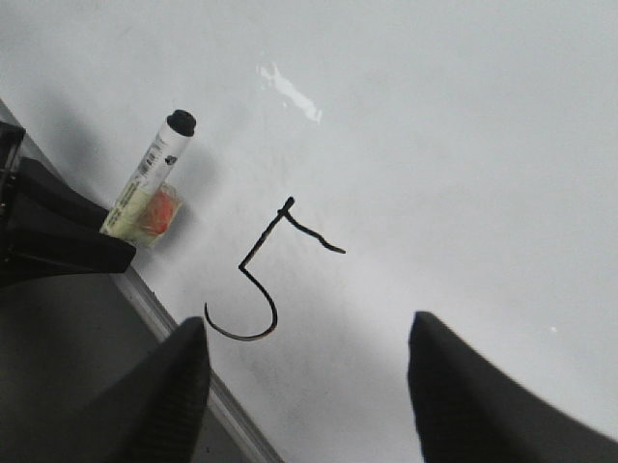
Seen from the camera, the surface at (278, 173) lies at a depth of 30.1 centimeters.
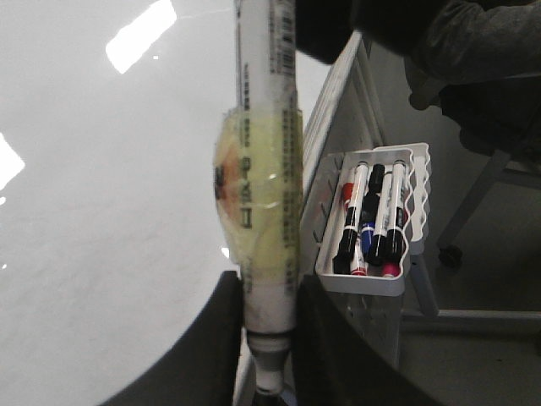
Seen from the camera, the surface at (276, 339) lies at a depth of 10.1 centimeters.
